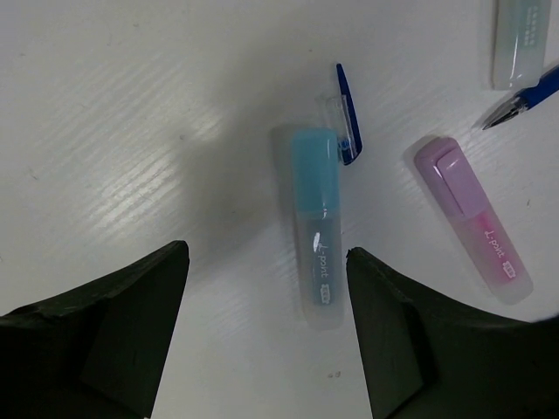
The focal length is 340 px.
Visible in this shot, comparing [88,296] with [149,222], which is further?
[149,222]

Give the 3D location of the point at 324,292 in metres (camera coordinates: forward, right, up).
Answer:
(0.196, 0.026, -0.046)

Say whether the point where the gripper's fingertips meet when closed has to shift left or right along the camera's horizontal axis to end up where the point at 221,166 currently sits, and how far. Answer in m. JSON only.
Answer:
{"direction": "left", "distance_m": 0.025}

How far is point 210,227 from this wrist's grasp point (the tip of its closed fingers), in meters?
0.054

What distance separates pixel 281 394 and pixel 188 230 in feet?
0.427

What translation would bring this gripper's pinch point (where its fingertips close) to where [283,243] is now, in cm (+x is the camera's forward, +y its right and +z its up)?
(4.9, 0.8, -0.1)

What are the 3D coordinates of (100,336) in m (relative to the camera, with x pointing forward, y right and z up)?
(0.079, -0.042, -0.029)

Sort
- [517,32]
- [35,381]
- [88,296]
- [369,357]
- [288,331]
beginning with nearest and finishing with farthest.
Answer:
[35,381]
[88,296]
[369,357]
[517,32]
[288,331]

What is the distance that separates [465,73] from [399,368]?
16.7 cm

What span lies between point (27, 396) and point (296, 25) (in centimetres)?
17.4

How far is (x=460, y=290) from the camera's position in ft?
0.725

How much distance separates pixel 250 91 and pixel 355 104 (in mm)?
56

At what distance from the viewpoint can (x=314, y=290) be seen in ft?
0.643

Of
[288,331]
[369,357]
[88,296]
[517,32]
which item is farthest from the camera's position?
[288,331]

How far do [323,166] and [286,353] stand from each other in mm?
125

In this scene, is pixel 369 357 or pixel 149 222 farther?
pixel 149 222

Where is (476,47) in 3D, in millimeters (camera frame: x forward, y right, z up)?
(180, 104, 88)

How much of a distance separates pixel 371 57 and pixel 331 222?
0.088 metres

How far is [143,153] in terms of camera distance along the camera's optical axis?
0.581 ft

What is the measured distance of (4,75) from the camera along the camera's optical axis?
0.161 m

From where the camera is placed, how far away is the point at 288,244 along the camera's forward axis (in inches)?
7.85

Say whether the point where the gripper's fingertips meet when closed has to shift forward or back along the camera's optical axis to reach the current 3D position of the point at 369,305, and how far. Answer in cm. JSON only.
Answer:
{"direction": "back", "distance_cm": 3.9}

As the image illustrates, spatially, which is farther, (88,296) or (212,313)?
(212,313)

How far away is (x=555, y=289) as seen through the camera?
22.9 cm

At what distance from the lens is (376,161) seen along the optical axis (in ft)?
0.627

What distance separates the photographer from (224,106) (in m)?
0.175

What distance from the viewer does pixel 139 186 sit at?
0.182 meters
